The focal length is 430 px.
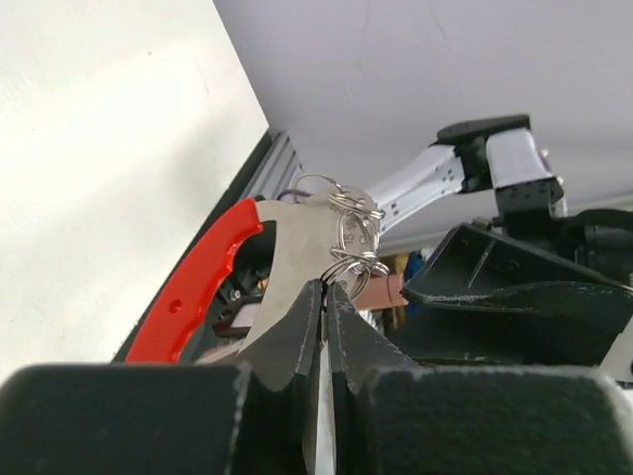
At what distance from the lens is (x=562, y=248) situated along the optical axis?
0.33m

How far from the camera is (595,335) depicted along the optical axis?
234 millimetres

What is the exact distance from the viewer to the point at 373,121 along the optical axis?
29.54 inches

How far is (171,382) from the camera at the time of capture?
34mm

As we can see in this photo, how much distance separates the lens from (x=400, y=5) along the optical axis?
0.63 m

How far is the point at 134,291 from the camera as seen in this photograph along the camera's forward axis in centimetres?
38.4

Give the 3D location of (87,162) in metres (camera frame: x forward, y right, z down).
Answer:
(0.363, -0.195, -0.063)

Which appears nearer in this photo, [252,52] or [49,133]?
[49,133]

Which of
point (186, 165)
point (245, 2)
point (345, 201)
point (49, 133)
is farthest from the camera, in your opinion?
point (245, 2)

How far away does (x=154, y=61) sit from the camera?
1.547 ft

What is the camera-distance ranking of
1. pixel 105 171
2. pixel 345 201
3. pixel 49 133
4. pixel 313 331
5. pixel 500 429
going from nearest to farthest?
pixel 500 429 < pixel 313 331 < pixel 345 201 < pixel 49 133 < pixel 105 171

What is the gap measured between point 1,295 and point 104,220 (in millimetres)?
106

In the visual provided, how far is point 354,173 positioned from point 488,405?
2.647 feet

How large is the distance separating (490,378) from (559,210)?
37.7cm

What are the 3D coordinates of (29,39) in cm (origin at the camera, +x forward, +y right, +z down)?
(33.5, -22.4, -15.5)

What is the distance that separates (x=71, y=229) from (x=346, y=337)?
31.6 centimetres

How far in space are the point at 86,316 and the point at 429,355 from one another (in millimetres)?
266

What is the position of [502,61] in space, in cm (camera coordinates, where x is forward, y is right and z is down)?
(65.2, 29.1, -27.6)

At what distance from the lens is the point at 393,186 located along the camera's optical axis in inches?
21.69

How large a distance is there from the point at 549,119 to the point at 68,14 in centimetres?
69.0

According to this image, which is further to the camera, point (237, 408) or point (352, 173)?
point (352, 173)

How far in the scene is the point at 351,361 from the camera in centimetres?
7.8
